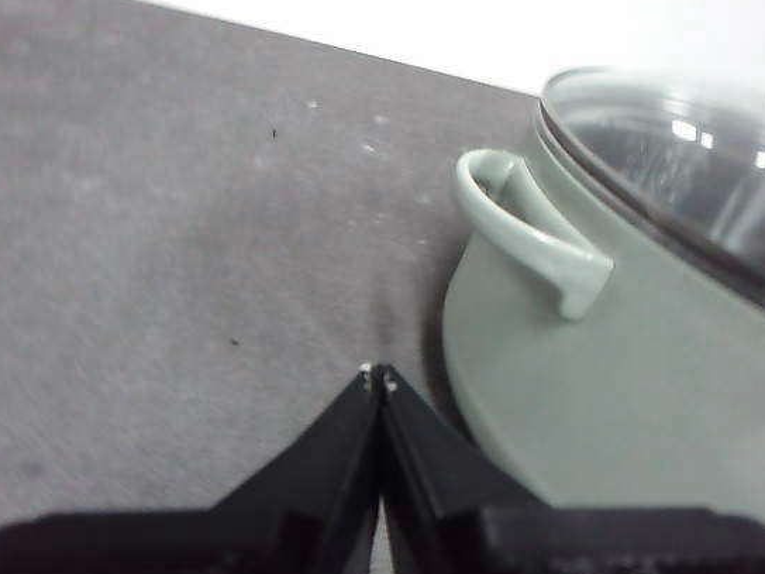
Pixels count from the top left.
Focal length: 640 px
Measured at the fingertips, my distance to the pot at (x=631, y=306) is 103 millimetres.
The TCP must translate sideways to align with the lid, by 180 millimetres right.
